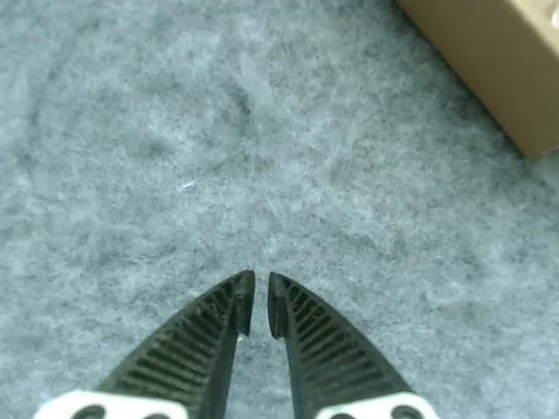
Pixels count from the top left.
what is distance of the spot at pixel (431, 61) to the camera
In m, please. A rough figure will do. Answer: around 0.15 metres
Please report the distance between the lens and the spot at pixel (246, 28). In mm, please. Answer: around 156 millimetres
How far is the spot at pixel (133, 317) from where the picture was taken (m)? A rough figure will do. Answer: around 0.14 metres
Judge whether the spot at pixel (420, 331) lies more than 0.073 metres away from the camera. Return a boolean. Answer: true
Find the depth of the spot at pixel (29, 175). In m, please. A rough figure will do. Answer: around 0.15 metres
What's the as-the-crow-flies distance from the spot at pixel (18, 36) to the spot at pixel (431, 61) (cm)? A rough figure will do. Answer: around 17 centimetres
